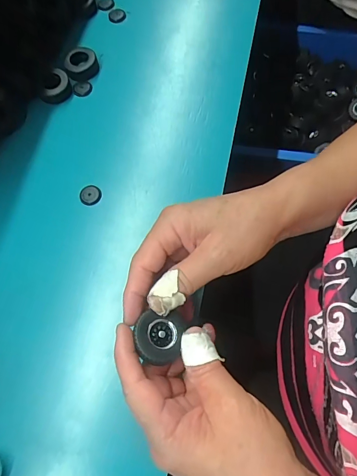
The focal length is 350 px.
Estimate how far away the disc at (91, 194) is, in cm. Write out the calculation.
Edge pixels: (79, 195), (101, 195)
Physical size ≈ 2.3 cm
Size in pixels = 101 − 79 = 22 px
Distance from the camera = focal length × physical size ÷ size in pixels = 350 × 2.3 ÷ 22 = 36.6 cm
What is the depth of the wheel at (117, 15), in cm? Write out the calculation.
Edge pixels: (108, 16), (126, 16)
Physical size ≈ 2.4 cm
Size in pixels = 126 − 108 = 18 px
Distance from the camera = focal length × physical size ÷ size in pixels = 350 × 2.4 ÷ 18 = 46.7 cm
